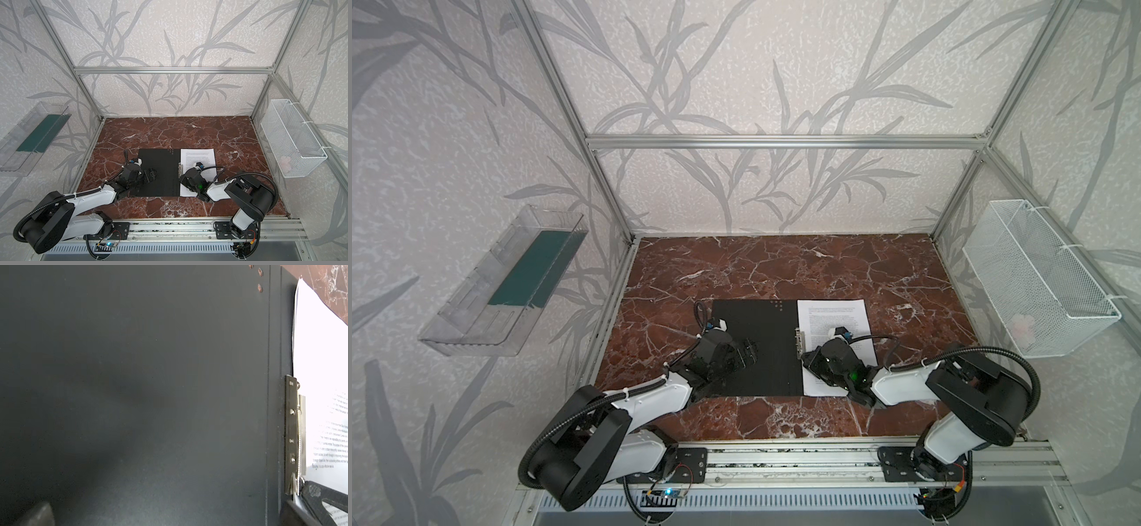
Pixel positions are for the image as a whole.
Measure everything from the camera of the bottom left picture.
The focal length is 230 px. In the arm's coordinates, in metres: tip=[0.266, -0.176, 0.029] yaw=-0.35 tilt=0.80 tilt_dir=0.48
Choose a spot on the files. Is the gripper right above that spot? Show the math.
Files: pixel (332, 362)
Spot straight below the gripper: (130, 496)
Offset right in the picture: about 0.274 m
Offset up in the picture: about 0.089 m
Picture right, in the arm's axes = (cos(yaw), sin(yaw)) = (cos(-0.35), sin(-0.35)) = (0.939, -0.343)
Picture up, in the arm's axes = (-sin(yaw), cos(yaw)) = (0.343, 0.939)
Move = offset right * picture right + offset up * picture up = 0.274 * (0.939, -0.343) + 0.089 * (0.343, 0.939) = (0.288, -0.010) m
New position = tip + move = (0.266, -0.176) + (0.288, -0.010) = (0.554, -0.186) m
Length of the move = sqrt(0.288^2 + (-0.010)^2) = 0.288 m
Lined up (within 0.02 m)? 0.288 >= 0.02, so no
